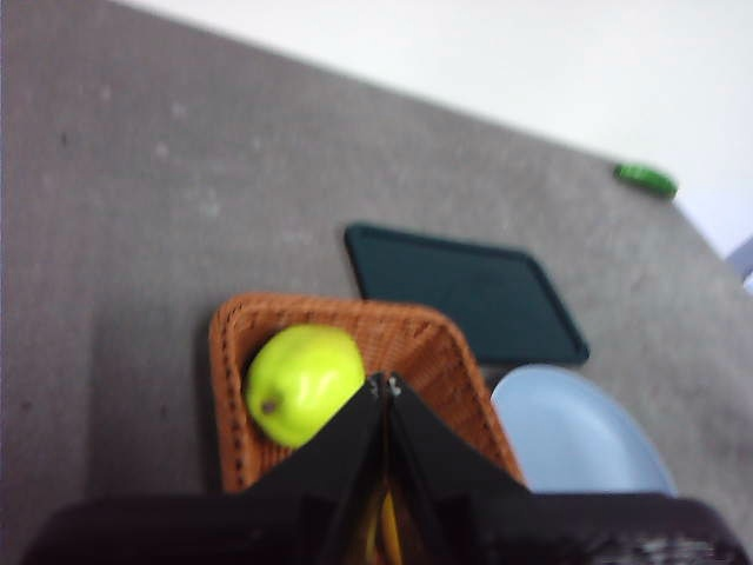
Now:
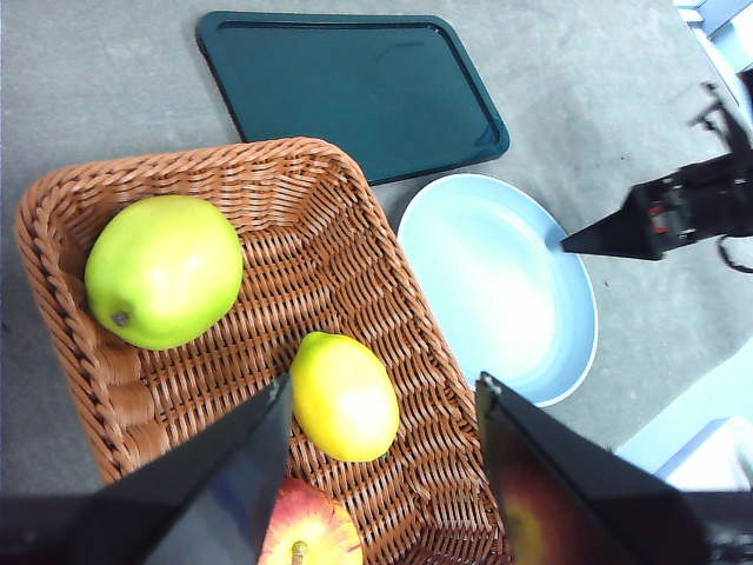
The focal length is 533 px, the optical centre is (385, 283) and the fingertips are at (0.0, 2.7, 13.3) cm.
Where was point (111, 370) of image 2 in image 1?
[250, 449]
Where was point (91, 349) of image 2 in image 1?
[244, 424]
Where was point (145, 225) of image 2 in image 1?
[303, 338]
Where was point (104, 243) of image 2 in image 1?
[270, 347]
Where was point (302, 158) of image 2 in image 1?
[418, 324]
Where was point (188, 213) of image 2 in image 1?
[334, 336]
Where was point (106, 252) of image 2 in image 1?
[272, 353]
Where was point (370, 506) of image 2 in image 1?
out of view
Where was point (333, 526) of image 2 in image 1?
out of view
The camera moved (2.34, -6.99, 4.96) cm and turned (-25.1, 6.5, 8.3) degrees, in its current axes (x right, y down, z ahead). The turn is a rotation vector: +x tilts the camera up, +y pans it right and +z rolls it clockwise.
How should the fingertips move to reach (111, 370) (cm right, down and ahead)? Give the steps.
Same point in image 1: (250, 449)
Lens distortion: small
With the camera's turn undone = (250, 449) rotated by (25.1, -6.5, -8.3) degrees = (199, 234)
Parallax in y = 234 − 370 = -136 px
Pixels from centre = 234 − 283 = -49 px
Depth = (focal length × move down − pixels from centre × move ahead) ÷ parallax = (533 × (-6.99) − (-49) × 4.96) ÷ (-136) = (-3725.67 − (-243.04)) ÷ (-136) = -3482.63 ÷ (-136) = 25.6 cm
Right of the camera = (x − centre x) × depth ÷ focal length = (111 − 385) × 25.6 ÷ 533 = -13.2 cm
Down from the camera = (y − centre y) × depth ÷ focal length = (370 − 283) × 25.6 ÷ 533 = 4.2 cm
Offset = (right, down, depth) − fingertips = (-13.2, 4.2, 25.6) − (0.0, 2.7, 13.3) = (-13.2, 1.5, 12.3) cm
Between the fingers? no
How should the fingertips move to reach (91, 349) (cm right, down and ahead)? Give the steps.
Same point in image 1: (244, 424)
Lens distortion: small
With the camera's turn undone = (244, 424) rotated by (25.1, -6.5, -8.3) degrees = (186, 211)
Parallax in y = 211 − 349 = -138 px
Pixels from centre = 211 − 283 = -72 px
Depth = (focal length × move down − pixels from centre × move ahead) ÷ parallax = (533 × (-6.99) − (-72) × 4.96) ÷ (-138) = (-3725.67 − (-357.12)) ÷ (-138) = -3368.55 ÷ (-138) = 24.4 cm
Right of the camera = (x − centre x) × depth ÷ focal length = (91 − 385) × 24.4 ÷ 533 = -13.5 cm
Down from the camera = (y − centre y) × depth ÷ focal length = (349 − 283) × 24.4 ÷ 533 = 3.0 cm
Offset = (right, down, depth) − fingertips = (-13.5, 3.0, 24.4) − (0.0, 2.7, 13.3) = (-13.5, 0.3, 11.1) cm
Between the fingers? no
